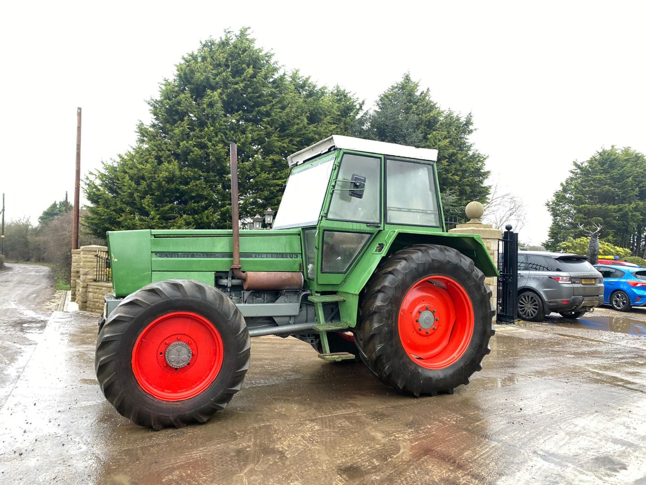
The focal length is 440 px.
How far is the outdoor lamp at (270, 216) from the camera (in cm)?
828.1
